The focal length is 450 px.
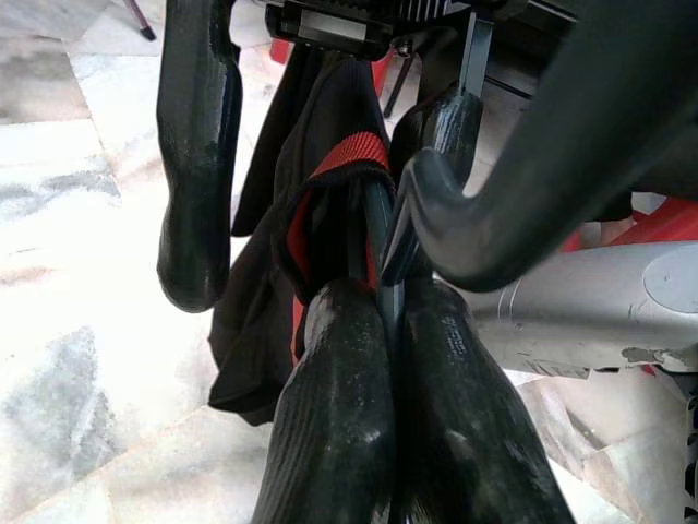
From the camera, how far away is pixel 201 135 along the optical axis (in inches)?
3.65

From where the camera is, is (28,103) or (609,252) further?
(28,103)

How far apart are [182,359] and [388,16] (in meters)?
0.817

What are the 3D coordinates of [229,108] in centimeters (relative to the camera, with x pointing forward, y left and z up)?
(9.6, 2.7, 3.3)

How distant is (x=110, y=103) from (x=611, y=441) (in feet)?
4.409

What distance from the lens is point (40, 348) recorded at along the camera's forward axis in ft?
2.529

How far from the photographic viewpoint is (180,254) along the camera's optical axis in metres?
0.095

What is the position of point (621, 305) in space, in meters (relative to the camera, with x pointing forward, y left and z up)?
(0.288, -0.176, -0.029)

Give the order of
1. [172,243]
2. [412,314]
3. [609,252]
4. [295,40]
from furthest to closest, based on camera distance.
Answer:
[609,252]
[295,40]
[172,243]
[412,314]

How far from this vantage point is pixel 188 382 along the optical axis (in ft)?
2.631

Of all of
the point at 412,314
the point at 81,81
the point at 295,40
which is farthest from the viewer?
the point at 81,81

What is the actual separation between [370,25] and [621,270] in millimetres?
267

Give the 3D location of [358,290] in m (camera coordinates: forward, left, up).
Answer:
(0.077, -0.001, -0.005)

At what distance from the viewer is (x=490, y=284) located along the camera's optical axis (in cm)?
6.0

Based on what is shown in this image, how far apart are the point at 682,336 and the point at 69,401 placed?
0.859 m

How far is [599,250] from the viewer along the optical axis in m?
0.329

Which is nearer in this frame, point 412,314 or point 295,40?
point 412,314

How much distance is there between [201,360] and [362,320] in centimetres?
82.8

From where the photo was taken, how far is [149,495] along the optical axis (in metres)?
0.712

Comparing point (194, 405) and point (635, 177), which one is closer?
point (635, 177)

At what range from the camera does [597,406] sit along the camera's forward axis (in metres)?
0.922

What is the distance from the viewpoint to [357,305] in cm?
7.3

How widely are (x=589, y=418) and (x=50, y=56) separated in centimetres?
149.7
